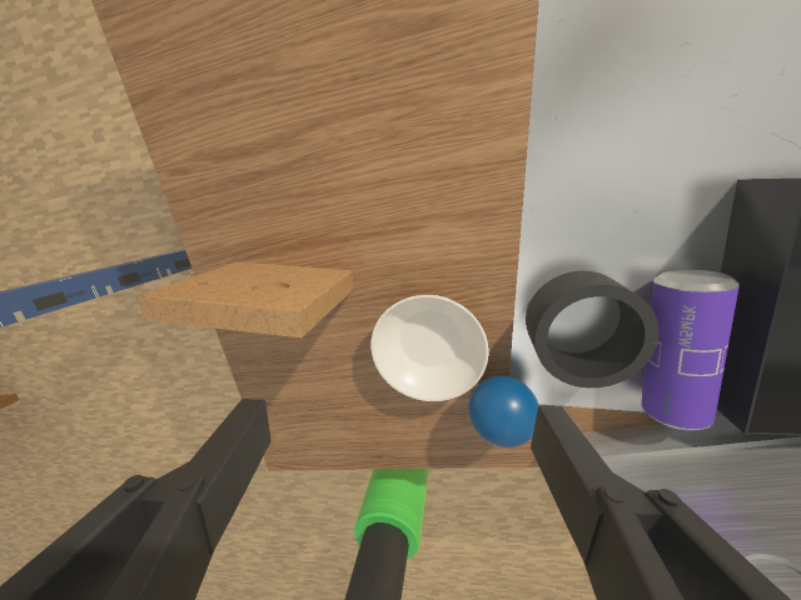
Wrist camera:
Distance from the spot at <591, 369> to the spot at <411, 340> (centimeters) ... 17
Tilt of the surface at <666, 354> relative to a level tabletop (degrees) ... 56
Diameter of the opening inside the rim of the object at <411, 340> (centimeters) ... 11
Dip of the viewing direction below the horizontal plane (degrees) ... 69
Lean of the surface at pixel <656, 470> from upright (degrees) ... 0
